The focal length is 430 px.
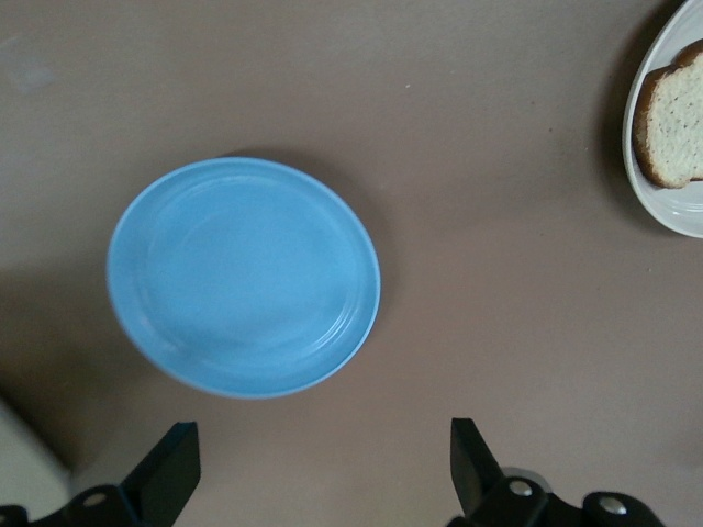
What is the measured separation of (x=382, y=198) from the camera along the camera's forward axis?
32.3 cm

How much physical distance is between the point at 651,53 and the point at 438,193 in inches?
6.35

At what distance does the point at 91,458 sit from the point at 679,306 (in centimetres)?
56.5

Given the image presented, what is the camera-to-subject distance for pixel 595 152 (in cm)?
32.2

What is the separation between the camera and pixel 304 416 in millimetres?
401

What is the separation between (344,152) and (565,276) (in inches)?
8.49

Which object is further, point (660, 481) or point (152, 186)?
point (660, 481)

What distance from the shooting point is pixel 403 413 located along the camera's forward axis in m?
0.409

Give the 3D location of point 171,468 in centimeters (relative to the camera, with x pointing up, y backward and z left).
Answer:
(-6.0, -12.7, 5.5)

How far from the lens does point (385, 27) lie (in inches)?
10.92

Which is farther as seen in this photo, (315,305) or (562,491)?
(562,491)

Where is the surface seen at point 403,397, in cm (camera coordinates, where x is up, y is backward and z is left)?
(-12.2, -40.1, -4.6)

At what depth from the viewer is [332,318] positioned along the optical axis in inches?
13.74

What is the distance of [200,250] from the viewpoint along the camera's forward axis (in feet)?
1.044

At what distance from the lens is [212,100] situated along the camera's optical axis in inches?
11.26

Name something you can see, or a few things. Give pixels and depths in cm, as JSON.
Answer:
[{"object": "slice", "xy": [672, 127], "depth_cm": 29.9}, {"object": "blue plate", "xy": [243, 275], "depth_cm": 33.0}]

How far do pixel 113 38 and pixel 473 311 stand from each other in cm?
33.1

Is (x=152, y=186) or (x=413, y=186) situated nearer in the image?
(x=152, y=186)
